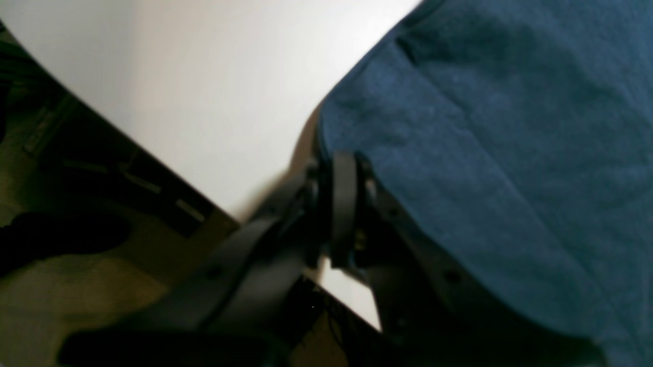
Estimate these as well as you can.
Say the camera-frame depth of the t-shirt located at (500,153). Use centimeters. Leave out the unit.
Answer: 15.0
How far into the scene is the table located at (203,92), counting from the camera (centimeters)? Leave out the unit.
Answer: 11.7
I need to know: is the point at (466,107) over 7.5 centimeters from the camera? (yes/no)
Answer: yes
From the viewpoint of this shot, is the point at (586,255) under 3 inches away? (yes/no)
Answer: no
